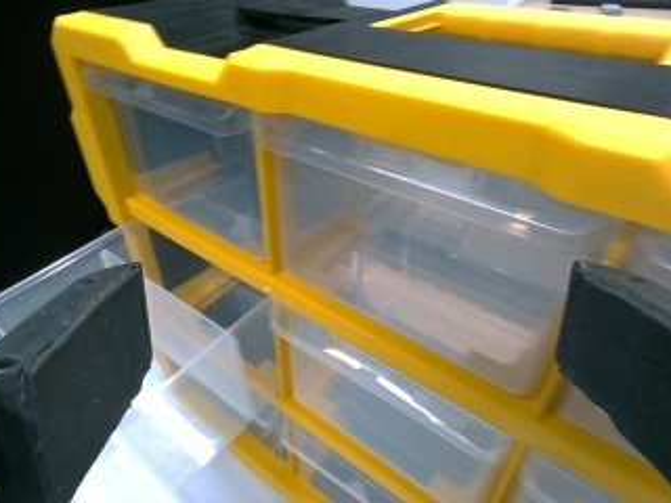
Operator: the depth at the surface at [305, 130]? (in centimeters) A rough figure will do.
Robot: ~15 cm.
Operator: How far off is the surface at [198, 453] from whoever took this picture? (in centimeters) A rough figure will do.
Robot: ~23 cm.
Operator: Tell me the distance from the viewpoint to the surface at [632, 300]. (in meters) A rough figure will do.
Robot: ~0.08 m.
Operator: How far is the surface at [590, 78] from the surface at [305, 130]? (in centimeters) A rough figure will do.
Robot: ~8 cm.
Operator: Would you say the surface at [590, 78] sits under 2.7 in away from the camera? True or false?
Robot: False.
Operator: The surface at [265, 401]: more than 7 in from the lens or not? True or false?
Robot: True.
